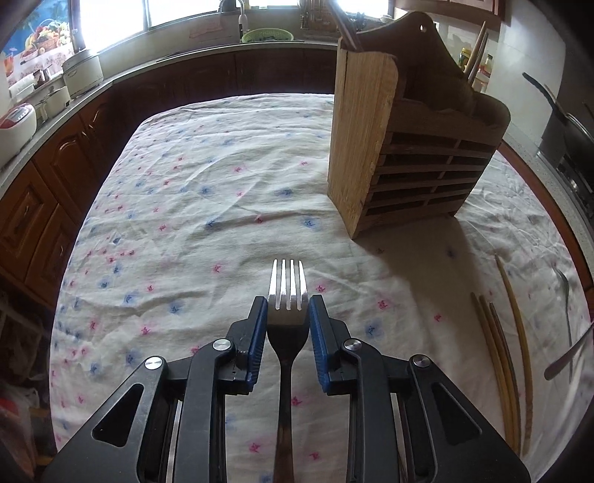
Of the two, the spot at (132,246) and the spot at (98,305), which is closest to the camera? spot at (98,305)
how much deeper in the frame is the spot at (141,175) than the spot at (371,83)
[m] 0.136
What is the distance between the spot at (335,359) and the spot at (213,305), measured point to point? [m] 0.099
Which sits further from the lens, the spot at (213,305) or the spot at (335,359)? spot at (213,305)
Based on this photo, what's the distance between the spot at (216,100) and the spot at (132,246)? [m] 0.322
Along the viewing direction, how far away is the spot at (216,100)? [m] 0.352
